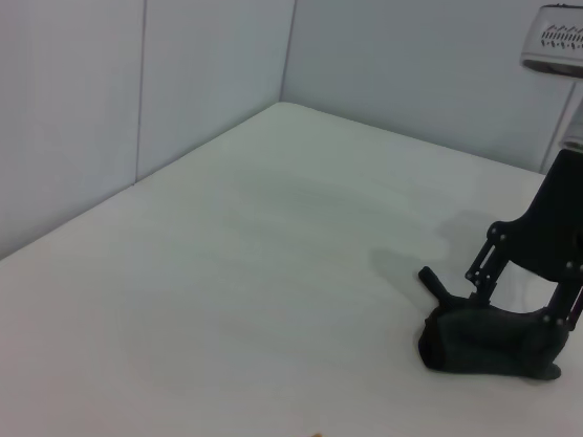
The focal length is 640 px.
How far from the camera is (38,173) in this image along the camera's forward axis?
1.736 ft

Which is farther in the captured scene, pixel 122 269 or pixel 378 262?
pixel 378 262

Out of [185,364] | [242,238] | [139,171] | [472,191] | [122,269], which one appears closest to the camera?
[185,364]

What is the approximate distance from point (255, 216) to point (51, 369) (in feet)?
0.913

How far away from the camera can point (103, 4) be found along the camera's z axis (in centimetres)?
53.2

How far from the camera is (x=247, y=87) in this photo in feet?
2.822

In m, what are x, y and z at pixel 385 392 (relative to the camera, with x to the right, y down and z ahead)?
(0.067, 0.125, 0.459)

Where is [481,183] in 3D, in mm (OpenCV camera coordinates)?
(243, -44, 826)

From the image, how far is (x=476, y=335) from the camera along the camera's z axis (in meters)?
0.502

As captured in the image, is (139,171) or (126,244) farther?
(139,171)

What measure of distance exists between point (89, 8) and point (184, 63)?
171mm

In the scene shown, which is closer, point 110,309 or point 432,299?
point 110,309

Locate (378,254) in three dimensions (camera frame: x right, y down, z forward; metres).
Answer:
(0.085, 0.035, 0.627)

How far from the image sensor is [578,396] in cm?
49.3

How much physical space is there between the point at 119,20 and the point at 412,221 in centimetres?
36.2

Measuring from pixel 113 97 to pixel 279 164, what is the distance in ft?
0.797

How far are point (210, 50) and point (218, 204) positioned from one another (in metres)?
0.190

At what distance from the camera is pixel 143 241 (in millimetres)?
574

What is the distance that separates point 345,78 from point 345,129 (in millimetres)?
81

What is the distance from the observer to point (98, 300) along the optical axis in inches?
19.38

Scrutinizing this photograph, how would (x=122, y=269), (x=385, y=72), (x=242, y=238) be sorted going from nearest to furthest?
(x=122, y=269) < (x=242, y=238) < (x=385, y=72)

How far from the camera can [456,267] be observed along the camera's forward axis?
0.631 m

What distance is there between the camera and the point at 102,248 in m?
0.552
